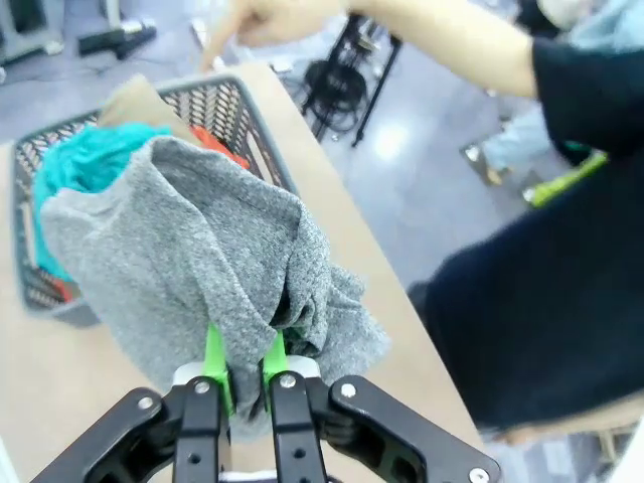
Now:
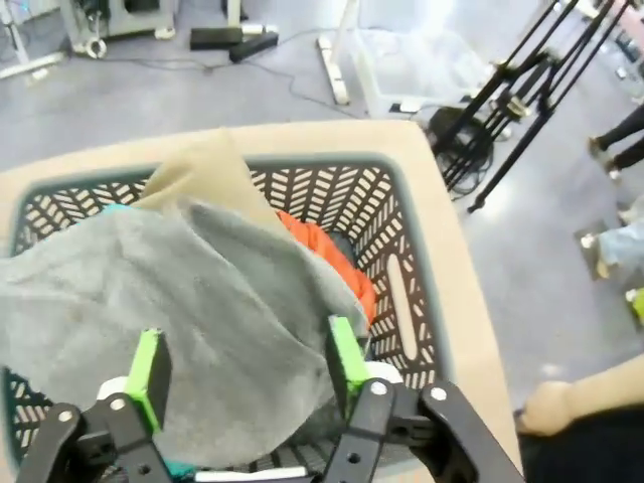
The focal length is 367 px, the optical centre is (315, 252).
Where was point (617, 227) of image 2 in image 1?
[497, 135]
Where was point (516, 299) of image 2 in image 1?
[414, 211]
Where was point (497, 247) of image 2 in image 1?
[387, 172]
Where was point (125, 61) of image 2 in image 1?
[23, 82]
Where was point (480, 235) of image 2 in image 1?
[370, 166]
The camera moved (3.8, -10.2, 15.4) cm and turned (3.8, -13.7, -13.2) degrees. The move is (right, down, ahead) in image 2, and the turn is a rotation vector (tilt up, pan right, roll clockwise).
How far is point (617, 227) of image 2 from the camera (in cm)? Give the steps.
In image 1: (497, 135)
Lens distortion: too large to triangulate
Depth by eye ≈ 118.5 cm
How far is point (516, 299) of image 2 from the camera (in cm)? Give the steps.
In image 1: (414, 211)
Lens distortion: too large to triangulate
Depth by eye ≈ 113.2 cm
